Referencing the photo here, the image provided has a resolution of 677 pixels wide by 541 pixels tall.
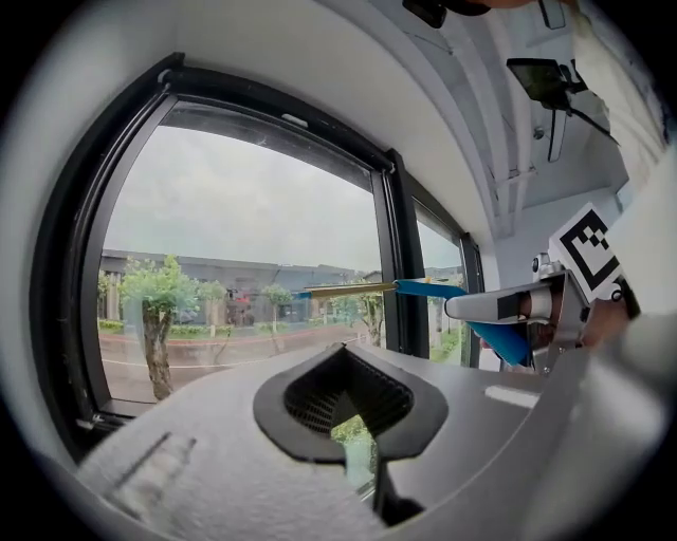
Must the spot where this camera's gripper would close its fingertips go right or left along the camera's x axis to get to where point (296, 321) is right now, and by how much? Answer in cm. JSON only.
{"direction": "left", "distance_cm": 12.5}

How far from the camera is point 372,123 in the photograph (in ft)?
1.619

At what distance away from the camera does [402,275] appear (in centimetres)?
52.7

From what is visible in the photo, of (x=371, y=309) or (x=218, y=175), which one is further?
(x=371, y=309)

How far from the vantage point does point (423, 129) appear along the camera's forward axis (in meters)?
0.496

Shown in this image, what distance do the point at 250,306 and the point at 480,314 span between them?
40.7cm

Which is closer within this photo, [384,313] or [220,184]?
[220,184]

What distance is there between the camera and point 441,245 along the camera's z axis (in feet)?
3.871

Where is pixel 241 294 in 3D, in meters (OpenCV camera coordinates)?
(-0.228, 0.063, 0.326)

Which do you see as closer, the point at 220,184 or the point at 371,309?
the point at 220,184

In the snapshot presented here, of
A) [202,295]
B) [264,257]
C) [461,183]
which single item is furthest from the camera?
[461,183]

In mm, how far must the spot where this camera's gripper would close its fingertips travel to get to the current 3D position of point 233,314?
322

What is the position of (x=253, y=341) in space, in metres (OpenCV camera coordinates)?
(-0.205, 0.174, 0.321)

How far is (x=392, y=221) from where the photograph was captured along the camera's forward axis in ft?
1.841

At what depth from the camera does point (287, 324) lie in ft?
1.232

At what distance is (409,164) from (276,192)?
2.310 ft

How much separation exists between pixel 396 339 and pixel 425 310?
151 millimetres

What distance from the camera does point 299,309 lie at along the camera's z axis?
0.403 m

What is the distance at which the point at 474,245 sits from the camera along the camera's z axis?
74.88 inches

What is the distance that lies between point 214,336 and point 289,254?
0.266 m

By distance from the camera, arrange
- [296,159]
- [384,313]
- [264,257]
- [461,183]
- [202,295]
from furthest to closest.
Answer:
[461,183] > [384,313] > [296,159] > [264,257] > [202,295]

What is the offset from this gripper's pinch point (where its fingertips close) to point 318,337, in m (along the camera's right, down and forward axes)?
(-0.072, 0.143, 0.308)

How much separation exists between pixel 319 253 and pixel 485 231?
7.421 feet

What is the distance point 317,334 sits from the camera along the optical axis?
41.7 cm

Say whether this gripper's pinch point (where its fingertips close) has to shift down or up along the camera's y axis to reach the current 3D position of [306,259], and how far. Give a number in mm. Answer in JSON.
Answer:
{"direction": "up", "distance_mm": 74}

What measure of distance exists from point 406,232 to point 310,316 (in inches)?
16.98

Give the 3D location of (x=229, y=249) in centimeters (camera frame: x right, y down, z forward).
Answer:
(-25.9, -3.9, 32.1)
